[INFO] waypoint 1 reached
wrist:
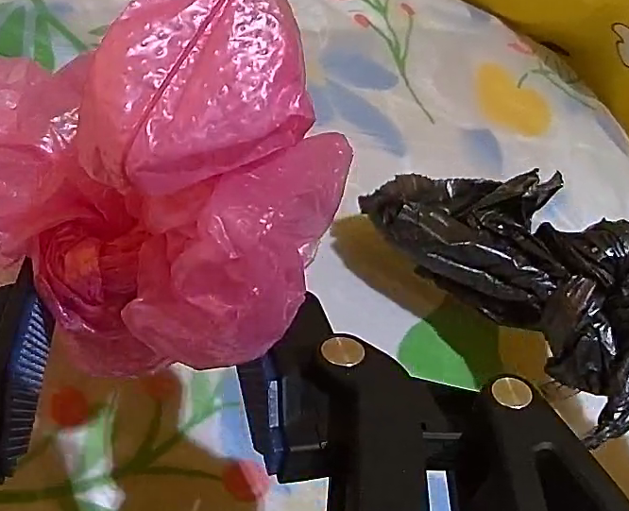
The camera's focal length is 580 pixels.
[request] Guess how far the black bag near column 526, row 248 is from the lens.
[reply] Roughly 18.7 centimetres.
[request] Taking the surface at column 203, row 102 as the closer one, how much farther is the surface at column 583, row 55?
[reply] Roughly 35.9 centimetres.
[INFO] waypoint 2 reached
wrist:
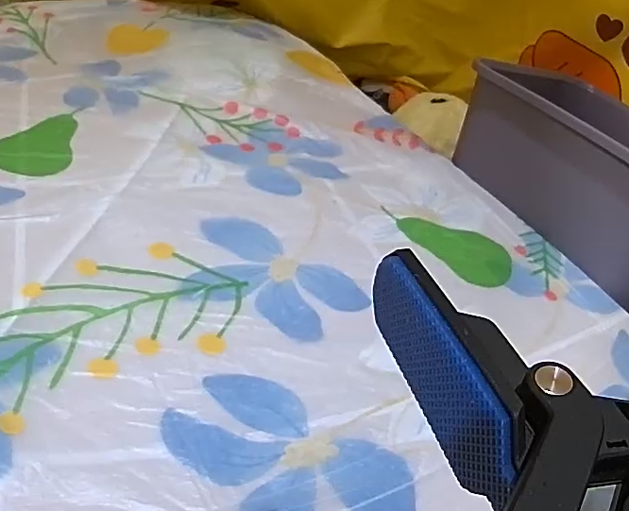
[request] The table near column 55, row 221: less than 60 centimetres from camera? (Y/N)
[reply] Y.
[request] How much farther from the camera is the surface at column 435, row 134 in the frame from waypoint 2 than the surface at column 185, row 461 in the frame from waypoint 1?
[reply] 45.9 centimetres.
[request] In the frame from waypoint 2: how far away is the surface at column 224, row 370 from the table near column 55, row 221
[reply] Roughly 13.3 centimetres.
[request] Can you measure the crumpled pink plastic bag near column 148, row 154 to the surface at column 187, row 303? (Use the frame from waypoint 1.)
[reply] Roughly 2.0 centimetres.
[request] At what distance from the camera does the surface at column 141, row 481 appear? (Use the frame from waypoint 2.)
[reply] Roughly 20.2 centimetres.
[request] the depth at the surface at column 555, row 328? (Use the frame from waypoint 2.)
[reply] Roughly 33.5 centimetres.
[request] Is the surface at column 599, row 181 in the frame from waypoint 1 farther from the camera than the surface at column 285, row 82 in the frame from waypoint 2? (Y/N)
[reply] N.
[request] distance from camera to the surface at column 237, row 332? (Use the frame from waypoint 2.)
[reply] Roughly 27.8 centimetres.
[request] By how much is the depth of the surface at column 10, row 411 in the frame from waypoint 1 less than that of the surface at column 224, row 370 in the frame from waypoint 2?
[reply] 18.7 centimetres.
